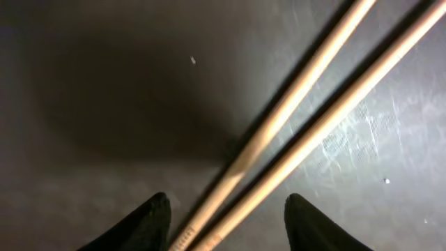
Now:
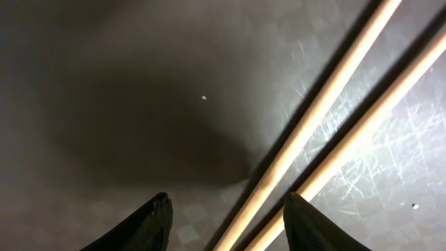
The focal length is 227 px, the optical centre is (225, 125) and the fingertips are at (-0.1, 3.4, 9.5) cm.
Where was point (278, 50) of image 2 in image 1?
[271, 17]
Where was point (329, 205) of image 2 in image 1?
[309, 177]
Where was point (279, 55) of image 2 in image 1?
[271, 22]
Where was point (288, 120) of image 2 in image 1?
[275, 88]
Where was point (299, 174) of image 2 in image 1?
[282, 144]
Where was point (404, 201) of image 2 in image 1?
[377, 176]
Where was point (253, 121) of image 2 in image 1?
[240, 88]
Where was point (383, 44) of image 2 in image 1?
[374, 18]
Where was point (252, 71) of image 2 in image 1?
[244, 36]
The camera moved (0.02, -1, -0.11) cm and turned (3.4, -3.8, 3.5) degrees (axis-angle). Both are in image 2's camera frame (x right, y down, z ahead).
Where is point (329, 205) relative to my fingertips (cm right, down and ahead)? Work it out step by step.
Match in image 1: (309, 177)
Lens distortion: small
With the camera's turn undone = (309, 177) rotated by (-3.4, 3.8, -3.5) degrees = (332, 187)
Shift in y = 187 - 205 = -18 px
Pixels from centre = 187 - 125 = 62 px
Depth = (focal length * move down - pixels from centre * move ahead) / shift = (227 * (-1) - 62 * (-0.11)) / (-18) = (-227 - (-6.82)) / (-18) = -220.18 / (-18) = 12.2 cm
Right of the camera = (x - centre x) * depth / focal length = (329 - 225) * 12.2 / 227 = 5.6 cm
Down from the camera = (y - centre y) * depth / focal length = (205 - 125) * 12.2 / 227 = 4.3 cm
Offset = (right, down, depth) - fingertips = (5.6, 4.3, 12.2) - (-0.1, 3.4, 9.5) = (5.7, 0.9, 2.7) cm
Would the fingertips close on that exact spot? no
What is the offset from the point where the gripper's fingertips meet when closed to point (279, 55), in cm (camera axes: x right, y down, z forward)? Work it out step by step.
Match in image 1: (271, 22)
Lens distortion: small
With the camera's turn undone = (271, 22) rotated by (-3.4, 3.8, -3.5) degrees = (280, 33)
Shift in y = 33 - 55 = -22 px
Pixels from centre = 33 - 125 = -92 px
Depth = (focal length * move down - pixels from centre * move ahead) / shift = (227 * (-1) - (-92) * (-0.11)) / (-22) = (-227 - 10.12) / (-22) = -237.12 / (-22) = 10.8 cm
Right of the camera = (x - centre x) * depth / focal length = (279 - 225) * 10.8 / 227 = 2.6 cm
Down from the camera = (y - centre y) * depth / focal length = (55 - 125) * 10.8 / 227 = -3.3 cm
Offset = (right, down, depth) - fingertips = (2.6, -3.3, 10.8) - (-0.1, 3.4, 9.5) = (2.7, -6.7, 1.3) cm
Would the fingertips close on that exact spot? no
